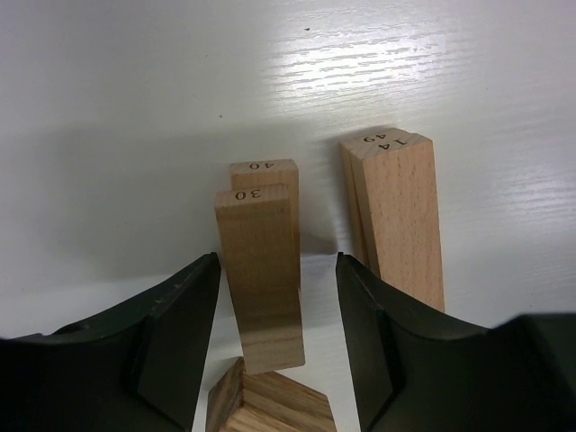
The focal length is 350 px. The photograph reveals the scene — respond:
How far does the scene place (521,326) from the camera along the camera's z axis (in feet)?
0.116

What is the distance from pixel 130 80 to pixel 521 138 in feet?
0.506

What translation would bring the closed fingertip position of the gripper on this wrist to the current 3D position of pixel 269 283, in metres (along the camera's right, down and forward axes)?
(-0.001, 0.005, -0.026)

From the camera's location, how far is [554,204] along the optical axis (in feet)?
0.533

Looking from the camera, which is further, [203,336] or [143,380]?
[203,336]

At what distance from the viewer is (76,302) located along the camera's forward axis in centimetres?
14.9

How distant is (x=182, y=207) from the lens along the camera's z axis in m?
0.138

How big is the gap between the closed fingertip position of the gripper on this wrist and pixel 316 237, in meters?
0.020

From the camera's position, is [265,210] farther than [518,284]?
No

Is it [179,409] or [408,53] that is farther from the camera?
[408,53]

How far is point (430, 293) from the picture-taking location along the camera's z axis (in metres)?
0.138

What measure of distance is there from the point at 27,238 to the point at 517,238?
212 mm

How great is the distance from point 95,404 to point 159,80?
9.9cm

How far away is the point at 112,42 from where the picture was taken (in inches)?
4.44

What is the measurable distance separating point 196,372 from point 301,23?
0.121m

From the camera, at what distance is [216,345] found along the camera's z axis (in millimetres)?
168

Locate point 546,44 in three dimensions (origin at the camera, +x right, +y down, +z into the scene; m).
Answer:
(0.097, -0.065, 0.132)

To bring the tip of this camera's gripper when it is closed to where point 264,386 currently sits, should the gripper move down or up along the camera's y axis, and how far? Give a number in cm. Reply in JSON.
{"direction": "down", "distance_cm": 6.2}

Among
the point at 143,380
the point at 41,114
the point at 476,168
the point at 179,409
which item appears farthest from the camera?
the point at 476,168

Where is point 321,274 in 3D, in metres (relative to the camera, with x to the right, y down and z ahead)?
(0.014, 0.026, 0.160)

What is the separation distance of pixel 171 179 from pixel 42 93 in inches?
1.93

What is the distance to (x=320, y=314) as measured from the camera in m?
0.169

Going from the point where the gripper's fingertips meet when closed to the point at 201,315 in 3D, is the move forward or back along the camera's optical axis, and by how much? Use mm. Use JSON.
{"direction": "back", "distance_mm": 30}

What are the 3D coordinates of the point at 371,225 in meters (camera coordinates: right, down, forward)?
(0.028, 0.003, 0.124)

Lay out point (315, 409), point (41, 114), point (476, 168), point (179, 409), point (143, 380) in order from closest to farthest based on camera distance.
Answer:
1. point (143, 380)
2. point (179, 409)
3. point (41, 114)
4. point (476, 168)
5. point (315, 409)

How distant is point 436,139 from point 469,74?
26mm

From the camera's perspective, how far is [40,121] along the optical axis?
0.390ft
